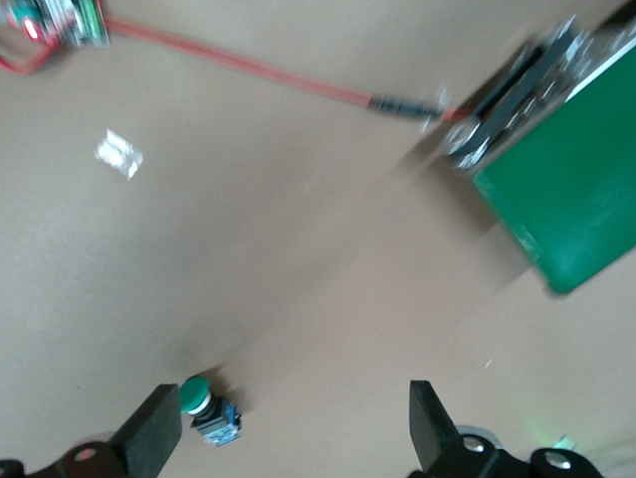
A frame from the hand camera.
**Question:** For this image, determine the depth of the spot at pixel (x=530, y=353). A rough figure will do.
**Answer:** Roughly 45 centimetres from the viewpoint.

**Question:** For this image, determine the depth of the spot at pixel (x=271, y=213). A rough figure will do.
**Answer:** Roughly 34 centimetres from the viewpoint.

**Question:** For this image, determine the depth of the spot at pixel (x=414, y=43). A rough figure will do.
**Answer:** Roughly 29 centimetres from the viewpoint.

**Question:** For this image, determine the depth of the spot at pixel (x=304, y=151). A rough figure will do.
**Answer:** Roughly 32 centimetres from the viewpoint.

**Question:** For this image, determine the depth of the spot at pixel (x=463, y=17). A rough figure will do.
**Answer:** Roughly 29 centimetres from the viewpoint.

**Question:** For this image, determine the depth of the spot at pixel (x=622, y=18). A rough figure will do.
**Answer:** Roughly 30 centimetres from the viewpoint.

